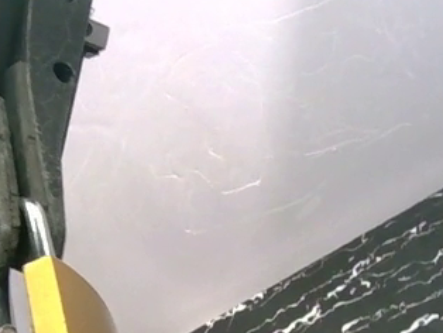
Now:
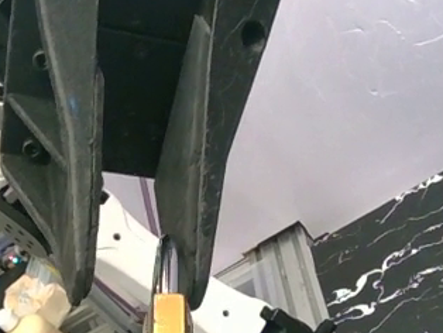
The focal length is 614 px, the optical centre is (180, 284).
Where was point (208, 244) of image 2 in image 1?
moved
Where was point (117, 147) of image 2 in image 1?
moved
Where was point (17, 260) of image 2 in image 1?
out of view
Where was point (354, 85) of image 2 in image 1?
[171, 222]
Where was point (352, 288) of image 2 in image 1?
out of view
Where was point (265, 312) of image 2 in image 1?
out of view
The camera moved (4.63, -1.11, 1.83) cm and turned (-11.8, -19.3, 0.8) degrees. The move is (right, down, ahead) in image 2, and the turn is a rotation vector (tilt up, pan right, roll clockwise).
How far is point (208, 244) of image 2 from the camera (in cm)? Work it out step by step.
In image 1: it moved, so can't triangulate
Estimated depth ≈ 16.4 cm
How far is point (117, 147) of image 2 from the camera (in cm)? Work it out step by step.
In image 1: it moved, so can't triangulate
Estimated depth ≈ 21.6 cm
